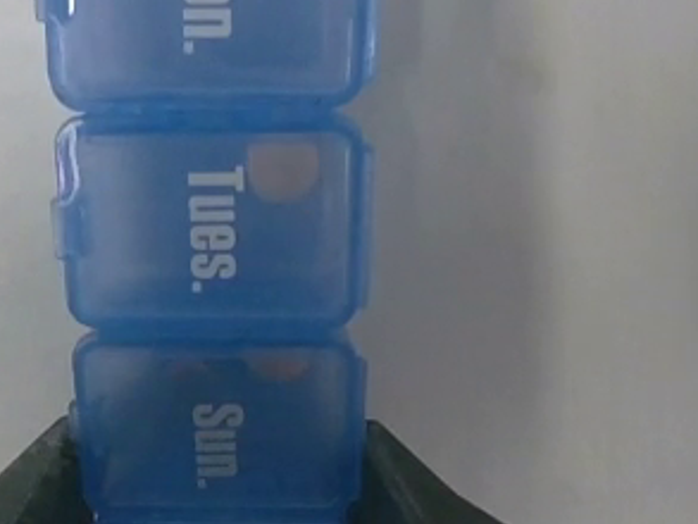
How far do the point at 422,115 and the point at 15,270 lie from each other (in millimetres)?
66

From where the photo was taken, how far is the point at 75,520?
11.9cm

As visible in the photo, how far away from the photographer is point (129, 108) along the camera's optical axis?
0.112 metres

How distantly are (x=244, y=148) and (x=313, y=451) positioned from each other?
1.66 inches

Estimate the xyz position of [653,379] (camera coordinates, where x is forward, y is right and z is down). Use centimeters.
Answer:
(15.6, 4.9, 1.9)

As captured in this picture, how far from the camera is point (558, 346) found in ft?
0.500

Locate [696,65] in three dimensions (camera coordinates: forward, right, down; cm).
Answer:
(14.3, 5.0, -2.8)

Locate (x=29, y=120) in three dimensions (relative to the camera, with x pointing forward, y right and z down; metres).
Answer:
(0.132, -0.047, -0.021)

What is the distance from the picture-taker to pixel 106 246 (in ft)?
0.379

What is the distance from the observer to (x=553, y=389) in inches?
6.07

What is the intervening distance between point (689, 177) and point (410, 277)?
4.4 cm

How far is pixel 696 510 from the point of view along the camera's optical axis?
0.164 m

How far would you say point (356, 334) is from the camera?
0.147 meters

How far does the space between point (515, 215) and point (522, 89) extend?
0.019m

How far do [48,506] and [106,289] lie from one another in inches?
1.14

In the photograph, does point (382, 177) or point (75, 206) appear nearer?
point (75, 206)

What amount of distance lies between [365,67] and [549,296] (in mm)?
53

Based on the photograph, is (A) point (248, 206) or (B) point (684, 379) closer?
(A) point (248, 206)

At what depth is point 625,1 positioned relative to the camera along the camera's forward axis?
0.457 ft

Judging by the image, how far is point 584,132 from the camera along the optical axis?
0.471 ft

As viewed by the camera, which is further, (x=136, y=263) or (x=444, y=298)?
(x=444, y=298)
